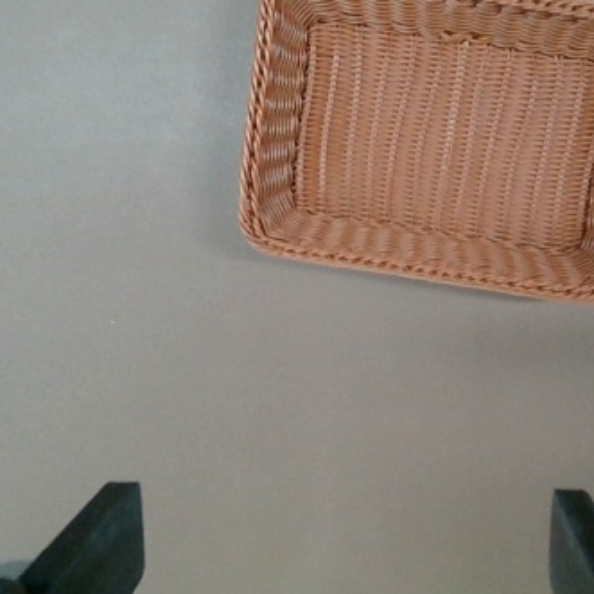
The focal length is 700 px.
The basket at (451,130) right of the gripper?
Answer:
Yes.
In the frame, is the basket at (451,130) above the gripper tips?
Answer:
Yes.
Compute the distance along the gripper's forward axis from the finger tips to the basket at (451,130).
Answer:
Approx. 419mm.
